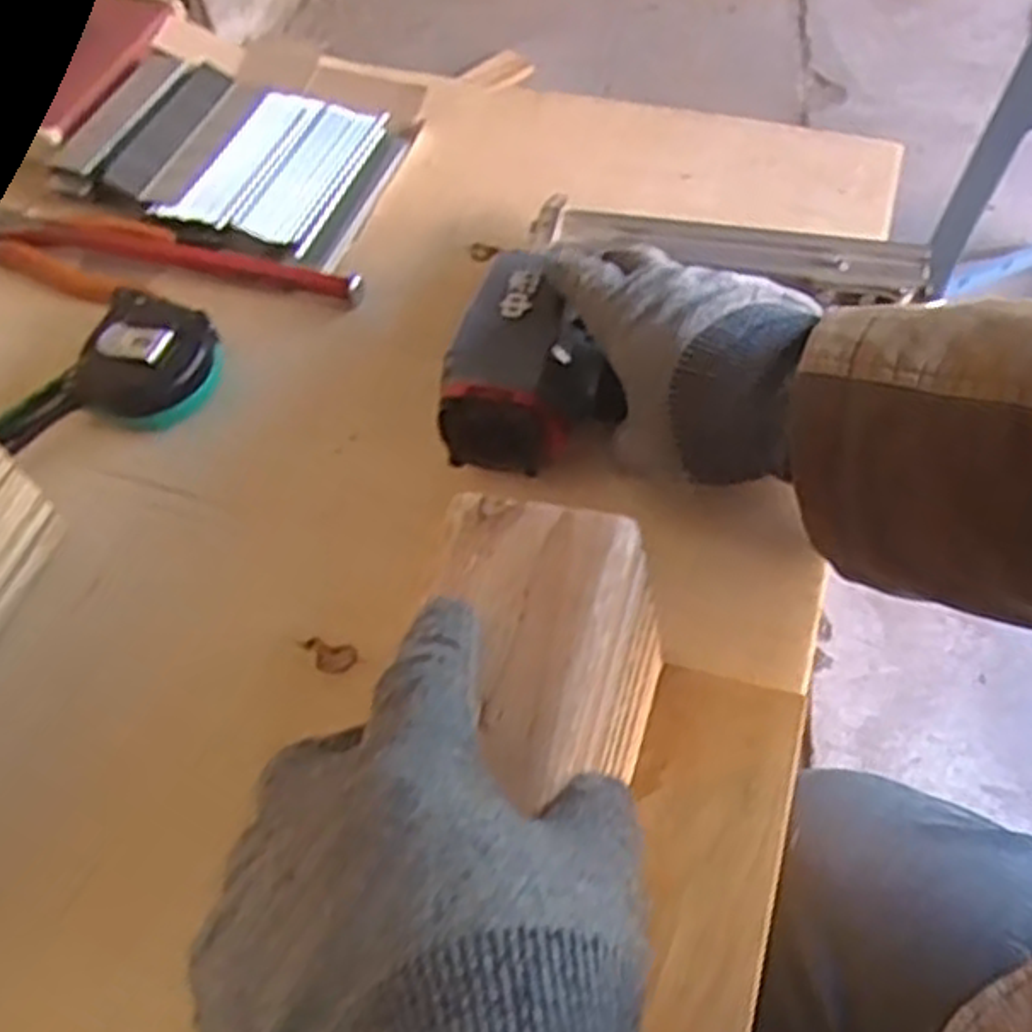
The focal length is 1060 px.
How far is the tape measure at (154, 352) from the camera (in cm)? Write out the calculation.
Opposite edges: (83, 344), (211, 389)
Actual size ≈ 7.0 cm
Size in pixels = √((211 − 83)² + (389 − 344)²) = 136 px
Distance from the camera = focal length × actual size ÷ size in pixels = 1060 × 7.0 ÷ 136 = 54.6 cm
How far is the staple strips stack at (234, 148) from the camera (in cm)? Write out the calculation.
Opposite edges: (82, 124), (376, 202)
Actual size ≈ 18.2 cm
Size in pixels = √((376 − 82)² + (202 − 124)²) = 304 px
Distance from the camera = focal length × actual size ÷ size in pixels = 1060 × 18.2 ÷ 304 = 63.5 cm
